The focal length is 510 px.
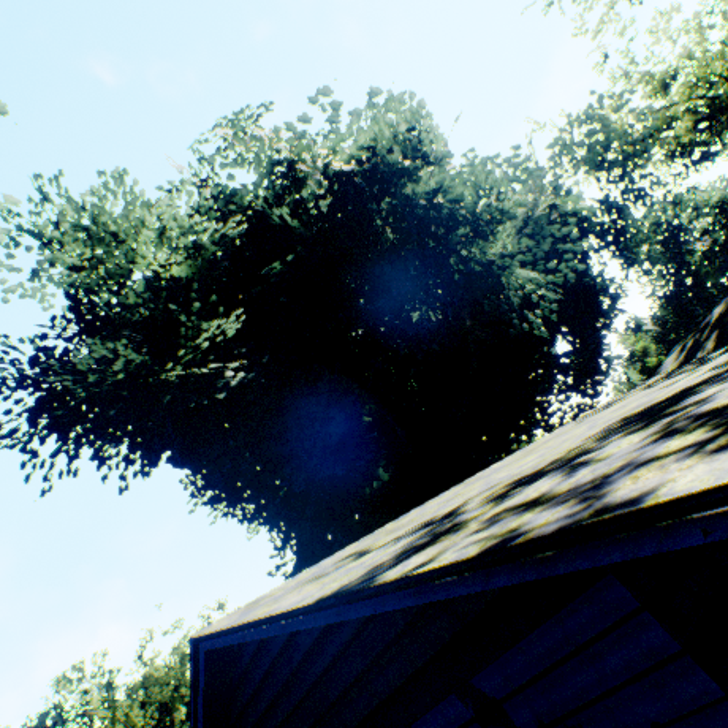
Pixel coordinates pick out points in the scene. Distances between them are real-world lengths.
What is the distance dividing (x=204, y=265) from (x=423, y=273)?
8.74 metres

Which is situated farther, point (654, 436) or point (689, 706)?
point (654, 436)

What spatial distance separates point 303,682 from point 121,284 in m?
16.4

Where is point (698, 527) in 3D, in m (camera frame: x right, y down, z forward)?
(1.29, 0.63, 1.95)

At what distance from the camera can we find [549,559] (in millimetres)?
2463

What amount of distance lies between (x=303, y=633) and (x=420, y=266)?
1726cm

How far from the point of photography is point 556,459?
5.56 meters

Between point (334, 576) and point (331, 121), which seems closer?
point (334, 576)

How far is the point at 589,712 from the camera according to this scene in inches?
121

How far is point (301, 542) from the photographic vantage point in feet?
88.7

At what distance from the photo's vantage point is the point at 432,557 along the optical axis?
327cm

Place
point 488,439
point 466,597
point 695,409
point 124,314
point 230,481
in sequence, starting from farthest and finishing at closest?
point 488,439 → point 230,481 → point 124,314 → point 695,409 → point 466,597

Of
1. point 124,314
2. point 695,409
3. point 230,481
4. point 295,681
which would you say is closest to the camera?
point 695,409

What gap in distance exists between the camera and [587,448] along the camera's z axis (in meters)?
5.07

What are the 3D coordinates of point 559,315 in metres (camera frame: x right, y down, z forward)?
(9.71, -2.41, 25.06)

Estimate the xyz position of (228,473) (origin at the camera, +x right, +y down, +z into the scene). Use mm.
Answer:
(-6537, 5307, 24580)

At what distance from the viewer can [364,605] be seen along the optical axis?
3.67 m

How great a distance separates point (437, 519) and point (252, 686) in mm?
3703

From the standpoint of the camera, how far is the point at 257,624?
16.0 feet

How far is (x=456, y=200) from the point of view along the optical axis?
665 inches

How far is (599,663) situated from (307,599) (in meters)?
2.36

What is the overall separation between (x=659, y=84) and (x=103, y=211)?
2776cm

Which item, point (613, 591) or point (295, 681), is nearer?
point (613, 591)
